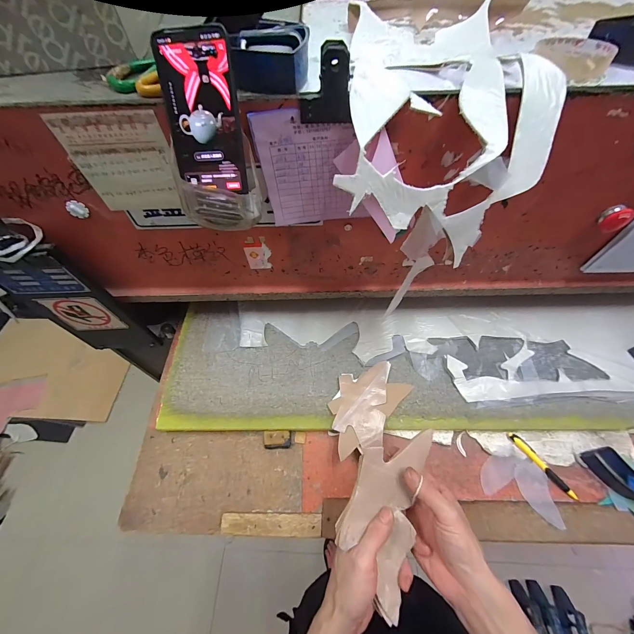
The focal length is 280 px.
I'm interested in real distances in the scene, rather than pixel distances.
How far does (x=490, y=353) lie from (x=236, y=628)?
1.465 meters

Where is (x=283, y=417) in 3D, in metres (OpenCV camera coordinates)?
(-0.063, 0.191, 0.536)

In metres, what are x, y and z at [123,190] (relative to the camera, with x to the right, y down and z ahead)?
(-0.270, -0.176, 0.394)

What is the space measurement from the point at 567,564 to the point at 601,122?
1.598 meters

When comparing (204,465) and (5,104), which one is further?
(204,465)

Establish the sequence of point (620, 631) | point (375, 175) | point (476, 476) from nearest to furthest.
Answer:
1. point (375, 175)
2. point (476, 476)
3. point (620, 631)

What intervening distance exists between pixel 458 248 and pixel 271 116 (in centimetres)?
26.5

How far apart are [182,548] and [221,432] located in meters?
1.161

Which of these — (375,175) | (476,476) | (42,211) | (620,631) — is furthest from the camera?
(620,631)

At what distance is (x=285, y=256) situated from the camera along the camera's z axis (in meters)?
0.502

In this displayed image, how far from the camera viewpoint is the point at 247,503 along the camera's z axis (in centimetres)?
50.0

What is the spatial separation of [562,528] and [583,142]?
55.7cm

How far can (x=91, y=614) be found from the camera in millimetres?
1320

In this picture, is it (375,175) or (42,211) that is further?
(42,211)

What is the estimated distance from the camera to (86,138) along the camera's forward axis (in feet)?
1.115

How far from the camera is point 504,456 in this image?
20.14 inches

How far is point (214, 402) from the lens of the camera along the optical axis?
558mm

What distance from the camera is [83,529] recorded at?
1.357m

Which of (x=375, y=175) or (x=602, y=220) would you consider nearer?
(x=375, y=175)

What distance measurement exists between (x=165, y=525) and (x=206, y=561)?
102.7 centimetres

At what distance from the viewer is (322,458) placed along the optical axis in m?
0.528

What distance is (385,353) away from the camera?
596 millimetres

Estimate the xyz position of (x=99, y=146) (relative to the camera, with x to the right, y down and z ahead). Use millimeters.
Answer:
(-265, -209, 346)
